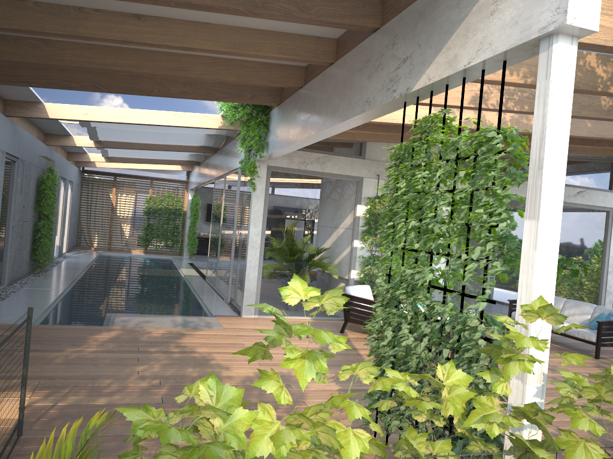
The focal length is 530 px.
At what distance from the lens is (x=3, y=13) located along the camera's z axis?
15.4 feet

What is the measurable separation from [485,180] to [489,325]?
2.72ft

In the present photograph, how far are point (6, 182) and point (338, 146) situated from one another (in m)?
6.06

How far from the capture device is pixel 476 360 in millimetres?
3062

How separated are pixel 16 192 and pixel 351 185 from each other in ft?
21.0

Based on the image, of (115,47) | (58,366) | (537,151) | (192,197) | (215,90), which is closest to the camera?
(537,151)

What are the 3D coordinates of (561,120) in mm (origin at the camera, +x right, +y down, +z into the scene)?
(1252, -537, 2609)

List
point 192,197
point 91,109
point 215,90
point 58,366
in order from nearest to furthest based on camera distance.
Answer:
1. point 58,366
2. point 215,90
3. point 91,109
4. point 192,197

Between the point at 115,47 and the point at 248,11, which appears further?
the point at 115,47

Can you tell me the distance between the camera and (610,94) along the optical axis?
18.1ft

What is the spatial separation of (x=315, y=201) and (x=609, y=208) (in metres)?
6.69

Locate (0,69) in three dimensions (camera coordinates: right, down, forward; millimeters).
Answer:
(-3885, -2039, 6736)

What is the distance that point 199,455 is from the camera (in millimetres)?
1349

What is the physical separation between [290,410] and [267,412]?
10.8ft

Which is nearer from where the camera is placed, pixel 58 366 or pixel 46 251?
pixel 58 366

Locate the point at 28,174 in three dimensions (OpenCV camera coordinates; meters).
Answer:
(-5.79, -1.14, 11.05)

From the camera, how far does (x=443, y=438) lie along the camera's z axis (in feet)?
10.1

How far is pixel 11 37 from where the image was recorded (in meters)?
5.72

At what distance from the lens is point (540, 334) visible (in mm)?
2613

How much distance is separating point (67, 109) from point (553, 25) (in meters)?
8.78

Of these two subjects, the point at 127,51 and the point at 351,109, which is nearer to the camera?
the point at 351,109

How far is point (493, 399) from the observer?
203 cm

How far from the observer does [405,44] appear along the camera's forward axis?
13.3 feet
